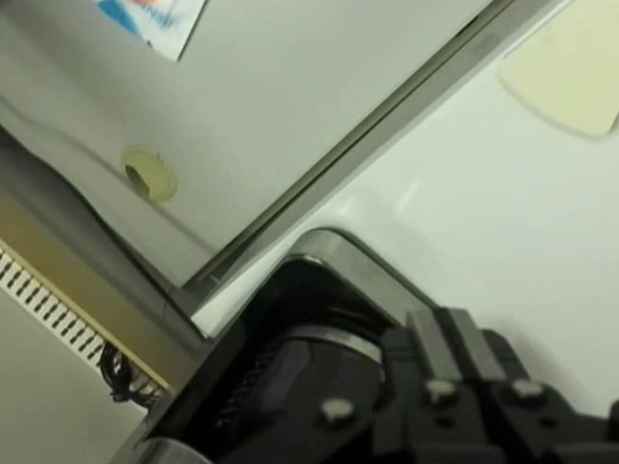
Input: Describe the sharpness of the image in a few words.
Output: Soft and somewhat blurry.
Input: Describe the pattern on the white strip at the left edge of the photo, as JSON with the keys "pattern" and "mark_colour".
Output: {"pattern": "row of evenly spaced slots", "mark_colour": "dark"}
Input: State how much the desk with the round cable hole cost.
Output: Can't tell from a photo.
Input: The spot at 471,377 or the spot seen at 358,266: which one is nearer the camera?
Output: The spot at 471,377
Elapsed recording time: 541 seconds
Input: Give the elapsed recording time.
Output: 541 seconds
